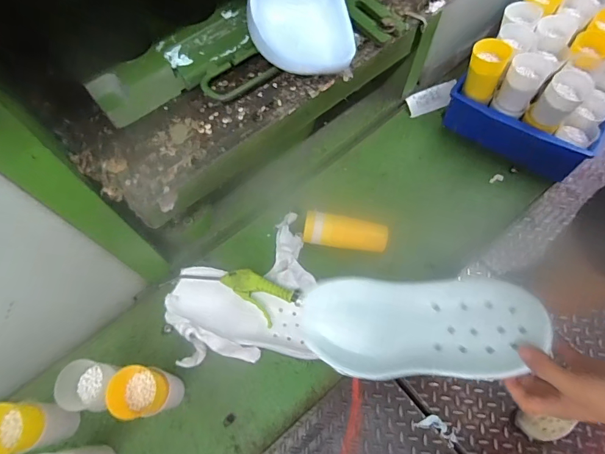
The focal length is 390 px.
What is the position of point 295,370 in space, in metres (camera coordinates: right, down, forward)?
(-0.013, 0.247, 0.669)

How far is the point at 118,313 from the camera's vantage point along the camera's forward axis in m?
0.713

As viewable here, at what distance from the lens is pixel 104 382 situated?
55.5 cm

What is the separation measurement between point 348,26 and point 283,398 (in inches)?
22.31

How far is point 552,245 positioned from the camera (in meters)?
1.172

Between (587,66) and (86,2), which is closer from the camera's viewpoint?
(86,2)

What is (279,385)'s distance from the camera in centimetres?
65.8

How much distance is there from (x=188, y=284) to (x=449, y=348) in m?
0.445

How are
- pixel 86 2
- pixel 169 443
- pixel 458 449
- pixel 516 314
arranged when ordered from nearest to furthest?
1. pixel 516 314
2. pixel 86 2
3. pixel 169 443
4. pixel 458 449

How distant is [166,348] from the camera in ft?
2.284

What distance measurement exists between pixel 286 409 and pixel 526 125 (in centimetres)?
66.3

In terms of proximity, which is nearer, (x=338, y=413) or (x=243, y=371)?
(x=243, y=371)

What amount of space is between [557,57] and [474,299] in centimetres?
52.9

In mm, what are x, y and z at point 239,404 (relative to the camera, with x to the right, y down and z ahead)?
(-104, 294, 645)

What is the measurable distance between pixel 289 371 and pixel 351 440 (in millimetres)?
444

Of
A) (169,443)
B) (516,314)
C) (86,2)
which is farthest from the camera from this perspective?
(169,443)

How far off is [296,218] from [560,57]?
0.564 meters

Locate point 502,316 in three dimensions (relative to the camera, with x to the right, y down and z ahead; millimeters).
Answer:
(228, 102, 446)

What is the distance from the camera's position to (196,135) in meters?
0.472

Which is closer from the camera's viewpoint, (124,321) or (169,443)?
(169,443)

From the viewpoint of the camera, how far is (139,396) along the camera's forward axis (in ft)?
1.802

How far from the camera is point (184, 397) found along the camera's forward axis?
0.645 meters

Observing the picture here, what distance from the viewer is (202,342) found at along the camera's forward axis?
2.106 ft
